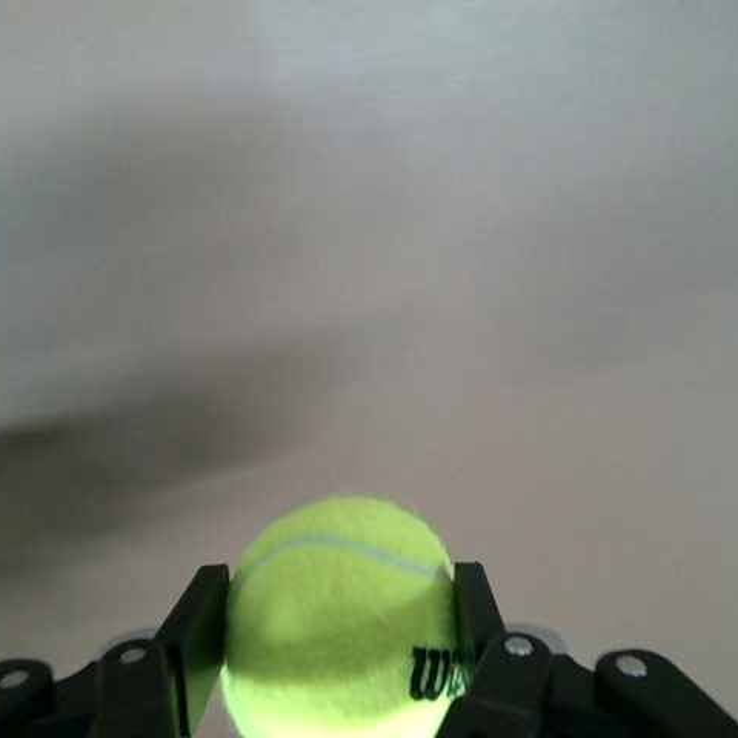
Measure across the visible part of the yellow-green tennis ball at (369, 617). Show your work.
Actual size: about 5.1 cm
Endpoints: (228, 617), (454, 617)
Size in the image = 454 - 228 = 226 px
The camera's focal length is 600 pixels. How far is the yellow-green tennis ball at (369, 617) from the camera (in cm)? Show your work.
Depth = focal length * actual size / size in the image = 600 * 5.1 / 226 = 13.5 cm
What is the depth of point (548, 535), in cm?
41.0
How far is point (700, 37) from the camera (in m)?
0.28
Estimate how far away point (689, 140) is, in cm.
30.6
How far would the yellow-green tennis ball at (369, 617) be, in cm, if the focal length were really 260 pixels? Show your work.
Depth = focal length * actual size / size in the image = 260 * 5.1 / 226 = 5.9 cm
